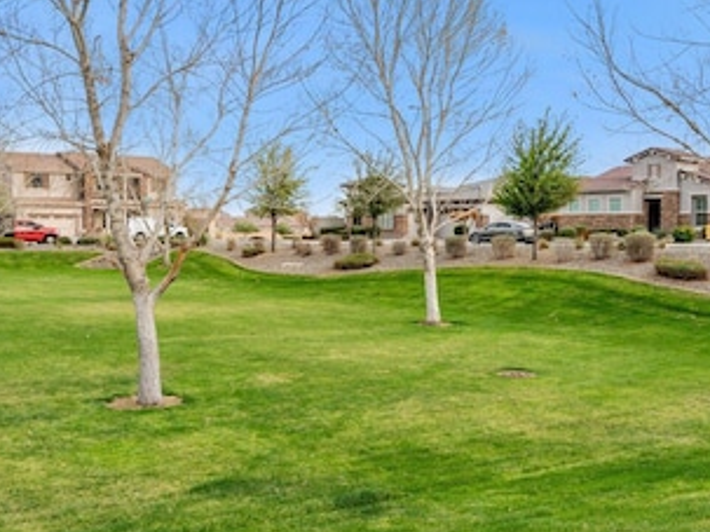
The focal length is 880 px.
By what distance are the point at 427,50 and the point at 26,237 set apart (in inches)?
1697

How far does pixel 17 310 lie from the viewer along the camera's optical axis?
23.3m

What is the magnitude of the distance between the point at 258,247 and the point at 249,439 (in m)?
36.5

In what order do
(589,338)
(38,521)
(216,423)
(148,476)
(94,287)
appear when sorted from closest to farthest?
1. (38,521)
2. (148,476)
3. (216,423)
4. (589,338)
5. (94,287)

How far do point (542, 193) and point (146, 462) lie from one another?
2642 centimetres

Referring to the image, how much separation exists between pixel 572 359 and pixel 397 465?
827 cm

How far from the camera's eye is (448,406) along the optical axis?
39.1 feet

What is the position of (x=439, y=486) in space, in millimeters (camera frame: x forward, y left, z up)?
(8193, -774, -2029)

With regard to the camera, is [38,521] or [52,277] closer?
[38,521]

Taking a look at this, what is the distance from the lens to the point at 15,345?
1670cm

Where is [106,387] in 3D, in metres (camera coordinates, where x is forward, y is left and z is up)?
(12.82, 3.63, -1.77)

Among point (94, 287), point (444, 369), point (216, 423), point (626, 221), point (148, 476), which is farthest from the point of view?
point (626, 221)

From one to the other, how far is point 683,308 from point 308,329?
32.3 ft

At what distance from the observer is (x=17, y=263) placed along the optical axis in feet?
146

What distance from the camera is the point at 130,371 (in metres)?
14.3

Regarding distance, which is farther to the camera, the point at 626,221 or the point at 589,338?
the point at 626,221

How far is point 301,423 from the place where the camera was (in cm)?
1076

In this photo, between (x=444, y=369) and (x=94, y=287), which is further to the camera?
(x=94, y=287)

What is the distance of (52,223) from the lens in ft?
221

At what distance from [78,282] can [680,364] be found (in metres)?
26.2

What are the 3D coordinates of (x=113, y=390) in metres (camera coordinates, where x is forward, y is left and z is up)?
(12.64, 3.48, -1.78)

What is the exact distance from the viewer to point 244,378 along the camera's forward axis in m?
13.7

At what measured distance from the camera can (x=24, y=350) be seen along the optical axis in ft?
53.1
